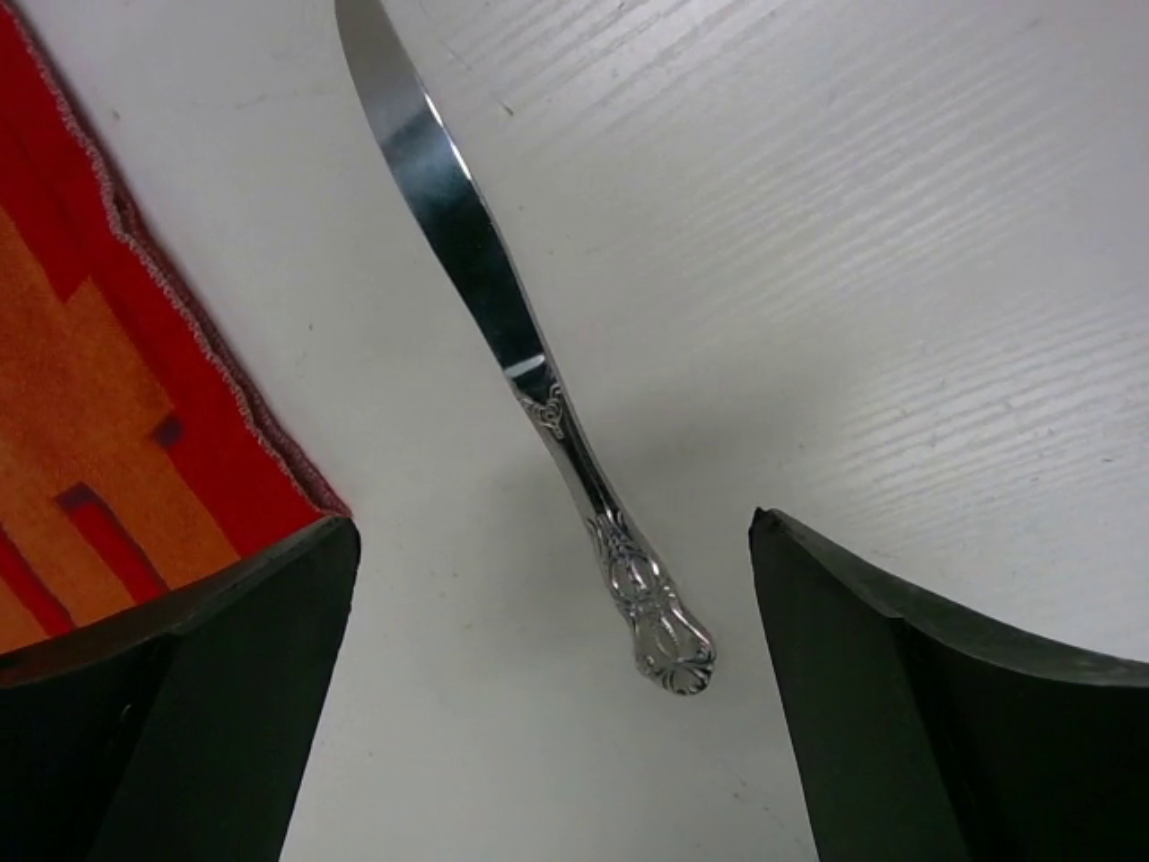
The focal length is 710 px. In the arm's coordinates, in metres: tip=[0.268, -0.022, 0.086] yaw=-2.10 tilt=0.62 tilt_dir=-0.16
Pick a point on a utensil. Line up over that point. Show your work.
Utensil: at (440, 193)
Going straight down, the gripper lands at: (615, 439)
Offset right in the picture ≈ -0.048 m
Offset up in the picture ≈ 0.069 m
Picture right, in the arm's axes = (cos(yaw), sin(yaw)) = (cos(-2.10), sin(-2.10)) = (-0.505, -0.863)
Picture up, in the arm's axes = (-sin(yaw), cos(yaw)) = (0.863, -0.505)
Move = offset right * picture right + offset up * picture up = -0.048 * (-0.505, -0.863) + 0.069 * (0.863, -0.505) = (0.084, 0.007) m
New position = tip + move = (0.268, -0.022) + (0.084, 0.007) = (0.352, -0.015) m
Length of the move = sqrt(0.084^2 + 0.007^2) = 0.084 m
Lined up to begin with (within 0.02 m)? 0.084 >= 0.02, so no
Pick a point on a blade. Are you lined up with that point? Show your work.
Blade: at (424, 160)
Going straight down, the gripper lands at: (615, 439)
Offset right in the picture ≈ -0.051 m
Offset up in the picture ≈ 0.078 m
Picture right, in the arm's axes = (cos(yaw), sin(yaw)) = (cos(-2.10), sin(-2.10)) = (-0.505, -0.863)
Picture up, in the arm's axes = (-sin(yaw), cos(yaw)) = (0.863, -0.505)
Move = offset right * picture right + offset up * picture up = -0.051 * (-0.505, -0.863) + 0.078 * (0.863, -0.505) = (0.093, 0.005) m
New position = tip + move = (0.268, -0.022) + (0.093, 0.005) = (0.361, -0.017) m
Length of the move = sqrt(0.093^2 + 0.005^2) = 0.093 m
Lined up (within 0.02 m)? 0.093 >= 0.02, so no
